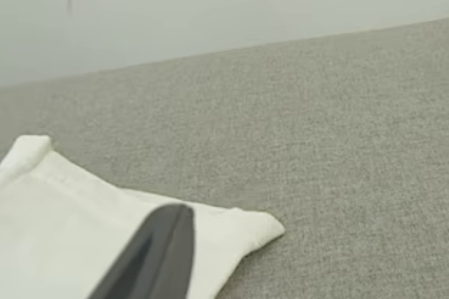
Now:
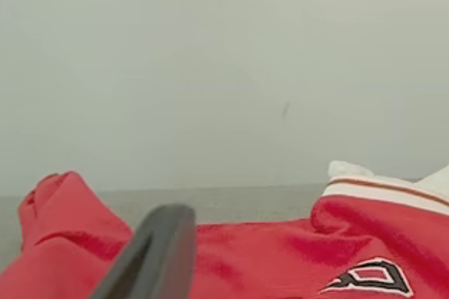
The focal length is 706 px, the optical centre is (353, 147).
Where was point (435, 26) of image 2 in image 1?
out of view
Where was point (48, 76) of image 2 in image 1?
out of view
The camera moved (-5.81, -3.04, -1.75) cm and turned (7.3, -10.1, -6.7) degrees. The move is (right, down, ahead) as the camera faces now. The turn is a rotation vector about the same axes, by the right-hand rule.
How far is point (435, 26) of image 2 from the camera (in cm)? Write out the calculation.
In image 1: out of view, so can't triangulate
Depth ≈ 59.9 cm
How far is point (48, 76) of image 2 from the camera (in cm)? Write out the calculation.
In image 1: out of view, so can't triangulate
Depth ≈ 66.0 cm
